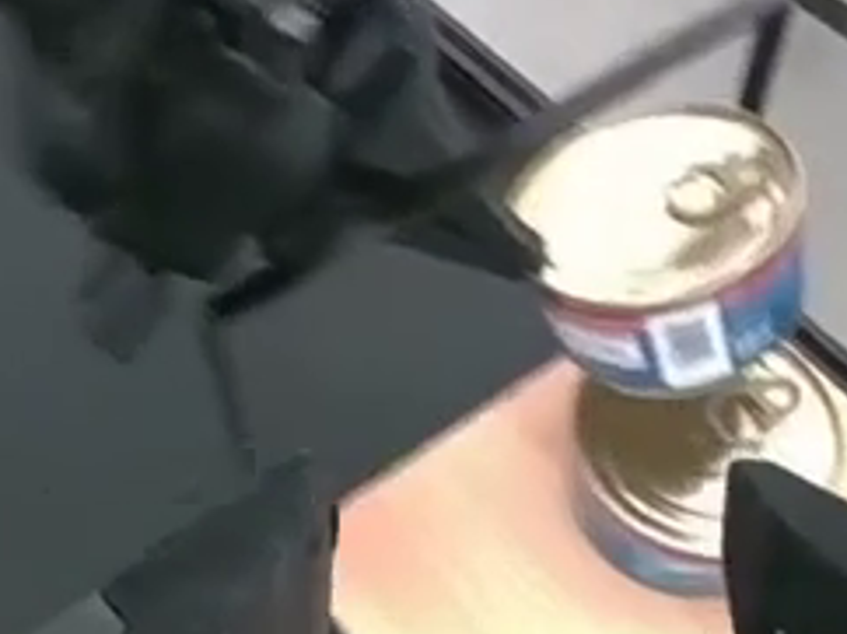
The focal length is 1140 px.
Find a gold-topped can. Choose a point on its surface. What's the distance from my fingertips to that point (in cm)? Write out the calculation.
Where the fingertips would meet: at (540, 494), depth ≈ 10.9 cm
Gold-topped can: at (659, 201), depth ≈ 34.0 cm
Ahead = object depth − fingertip depth = 34.0 − 10.9 = 23.1 cm
Right of the fingertips ≈ 5.8 cm
Down from the fingertips ≈ -4.8 cm
Straight-line distance = √(ahead² + right² + down²) = √(23.1² + 5.8² + (-4.8)²) = 24.3 cm
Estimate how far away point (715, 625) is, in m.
0.366
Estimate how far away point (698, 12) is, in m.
1.847
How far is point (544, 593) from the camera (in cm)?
37.2
